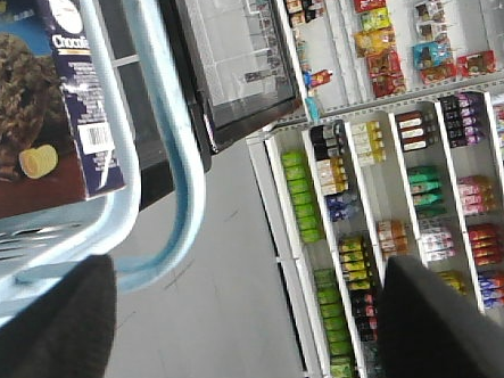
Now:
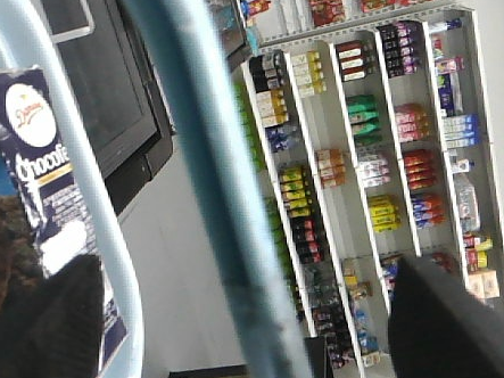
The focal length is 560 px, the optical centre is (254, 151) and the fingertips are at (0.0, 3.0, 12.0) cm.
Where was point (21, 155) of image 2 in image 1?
[57, 33]
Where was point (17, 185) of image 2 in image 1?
[53, 48]
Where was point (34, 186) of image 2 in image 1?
[64, 52]
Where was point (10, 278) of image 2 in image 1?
[45, 114]
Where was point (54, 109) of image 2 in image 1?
[82, 18]
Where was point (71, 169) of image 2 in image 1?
[89, 54]
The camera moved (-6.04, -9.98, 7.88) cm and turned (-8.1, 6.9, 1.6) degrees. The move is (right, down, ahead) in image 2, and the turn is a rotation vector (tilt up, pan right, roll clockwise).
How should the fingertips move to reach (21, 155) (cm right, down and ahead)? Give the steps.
In image 1: (57, 33)
Lens distortion: small
Without the rotation = (57, 33) rotated by (8.1, -6.9, -1.6) degrees = (-38, -55)
Disparity in y = -55 - 155 = -210 px
Pixels from centre = -55 - 151 = -206 px
Depth = (focal length * move down - pixels from centre * move ahead) / disparity = (560 * (-9.98) - (-206) * 7.88) / (-210) = (-5588.8 - (-1623.28)) / (-210) = -3965.52 / (-210) = 18.9 cm
Right of the camera = (x - centre x) * depth / focal length = (21 - 254) * 18.9 / 560 = -7.9 cm
Down from the camera = (y - centre y) * depth / focal length = (155 - 151) * 18.9 / 560 = 0.1 cm
From the fingertips = (right, down, depth) - fingertips = (-7.9, 0.1, 18.9) - (0.0, 3.0, 12.0) = (-7.9, -2.9, 6.9) cm
Between the fingers? no
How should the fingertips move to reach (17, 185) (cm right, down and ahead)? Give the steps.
In image 1: (53, 48)
Lens distortion: small
Without the rotation = (53, 48) rotated by (8.1, -6.9, -1.6) degrees = (-41, -38)
Disparity in y = -38 - 185 = -223 px
Pixels from centre = -38 - 151 = -189 px
Depth = (focal length * move down - pixels from centre * move ahead) / disparity = (560 * (-9.98) - (-189) * 7.88) / (-223) = (-5588.8 - (-1489.32)) / (-223) = -4099.48 / (-223) = 18.4 cm
Right of the camera = (x - centre x) * depth / focal length = (17 - 254) * 18.4 / 560 = -7.8 cm
Down from the camera = (y - centre y) * depth / focal length = (185 - 151) * 18.4 / 560 = 1.1 cm
From the fingertips = (right, down, depth) - fingertips = (-7.8, 1.1, 18.4) - (0.0, 3.0, 12.0) = (-7.8, -1.9, 6.4) cm
Between the fingers? no
